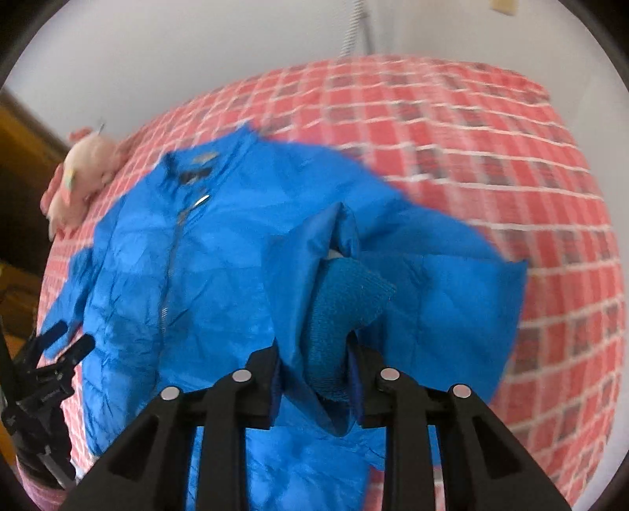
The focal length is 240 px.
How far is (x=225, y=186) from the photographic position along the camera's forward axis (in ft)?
0.843

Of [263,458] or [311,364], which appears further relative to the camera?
[263,458]

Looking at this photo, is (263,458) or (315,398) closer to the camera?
(315,398)

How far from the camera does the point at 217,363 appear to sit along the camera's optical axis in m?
0.194

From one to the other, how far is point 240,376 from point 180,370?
175mm

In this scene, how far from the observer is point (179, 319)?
8.74 inches

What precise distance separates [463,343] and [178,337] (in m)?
0.261

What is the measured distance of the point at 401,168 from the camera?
22.9cm

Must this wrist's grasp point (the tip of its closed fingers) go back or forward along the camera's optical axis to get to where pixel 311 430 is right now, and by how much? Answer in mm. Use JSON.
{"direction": "forward", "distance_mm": 31}

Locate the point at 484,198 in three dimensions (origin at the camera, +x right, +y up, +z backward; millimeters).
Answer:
(178, 72, -198)

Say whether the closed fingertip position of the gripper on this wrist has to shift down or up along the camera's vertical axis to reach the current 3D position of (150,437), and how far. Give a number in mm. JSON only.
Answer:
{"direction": "down", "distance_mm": 16}

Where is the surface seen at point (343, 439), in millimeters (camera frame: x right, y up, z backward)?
(23, -134, -153)

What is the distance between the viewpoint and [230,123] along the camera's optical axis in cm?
33.1

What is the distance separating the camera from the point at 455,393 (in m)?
0.063

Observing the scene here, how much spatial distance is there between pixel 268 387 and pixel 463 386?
69 millimetres

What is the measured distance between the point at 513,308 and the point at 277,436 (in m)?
0.219

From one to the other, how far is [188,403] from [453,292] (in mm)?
180

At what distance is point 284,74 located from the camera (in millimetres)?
357

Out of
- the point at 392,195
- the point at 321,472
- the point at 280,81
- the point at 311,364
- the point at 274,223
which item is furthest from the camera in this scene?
the point at 280,81

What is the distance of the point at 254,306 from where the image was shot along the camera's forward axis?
0.672 ft

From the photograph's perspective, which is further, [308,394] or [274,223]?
[274,223]

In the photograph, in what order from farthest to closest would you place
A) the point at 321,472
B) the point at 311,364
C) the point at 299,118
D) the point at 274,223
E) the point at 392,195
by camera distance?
the point at 299,118
the point at 274,223
the point at 392,195
the point at 321,472
the point at 311,364

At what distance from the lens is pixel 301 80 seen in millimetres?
332

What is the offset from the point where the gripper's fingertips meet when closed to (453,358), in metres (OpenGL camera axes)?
(0.103, -0.031, -0.019)

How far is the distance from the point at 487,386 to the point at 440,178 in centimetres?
20.2

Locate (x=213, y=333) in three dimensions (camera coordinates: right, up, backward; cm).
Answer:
(-9.4, -6.1, -20.6)

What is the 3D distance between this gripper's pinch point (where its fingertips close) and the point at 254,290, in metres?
0.098
